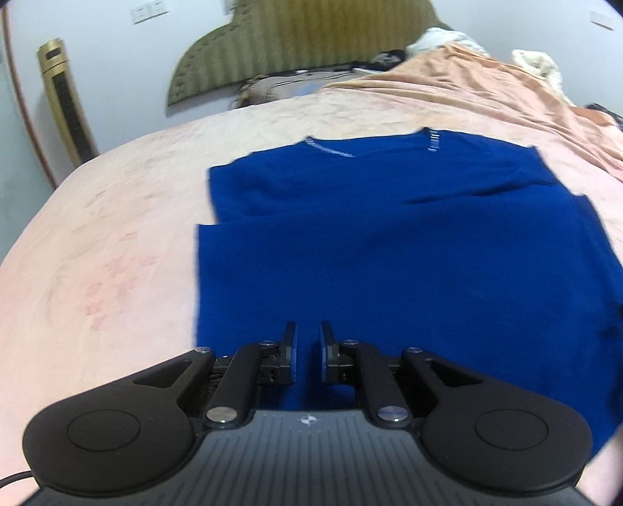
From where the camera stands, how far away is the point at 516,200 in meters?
0.239

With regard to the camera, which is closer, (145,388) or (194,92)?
(145,388)

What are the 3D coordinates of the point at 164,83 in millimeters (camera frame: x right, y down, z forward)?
(-692, -837, 1089)

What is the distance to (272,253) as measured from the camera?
0.745ft

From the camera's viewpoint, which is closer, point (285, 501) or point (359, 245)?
point (285, 501)

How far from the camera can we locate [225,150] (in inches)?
17.00

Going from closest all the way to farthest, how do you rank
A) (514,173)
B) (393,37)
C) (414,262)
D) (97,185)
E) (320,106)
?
(414,262)
(514,173)
(97,185)
(320,106)
(393,37)

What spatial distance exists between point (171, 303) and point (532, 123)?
0.658 m

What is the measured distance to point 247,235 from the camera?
0.246 metres

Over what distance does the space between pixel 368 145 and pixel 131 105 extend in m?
1.311

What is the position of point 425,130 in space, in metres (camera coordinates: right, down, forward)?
(0.183, -0.194, 0.390)

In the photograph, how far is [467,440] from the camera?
0.045 meters

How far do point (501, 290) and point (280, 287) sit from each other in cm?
16.1

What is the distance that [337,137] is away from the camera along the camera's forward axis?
414 millimetres

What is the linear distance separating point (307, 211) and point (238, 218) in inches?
2.55

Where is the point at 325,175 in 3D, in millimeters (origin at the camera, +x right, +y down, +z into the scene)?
(20, -88, 308)

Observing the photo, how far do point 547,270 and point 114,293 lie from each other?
377 mm

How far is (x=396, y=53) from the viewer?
1.000 m

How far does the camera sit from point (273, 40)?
115.5 centimetres

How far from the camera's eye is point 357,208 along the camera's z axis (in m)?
0.256

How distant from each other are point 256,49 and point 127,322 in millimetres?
1453

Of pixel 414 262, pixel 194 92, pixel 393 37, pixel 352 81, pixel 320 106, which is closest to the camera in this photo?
pixel 414 262

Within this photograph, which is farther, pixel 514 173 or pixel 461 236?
pixel 514 173
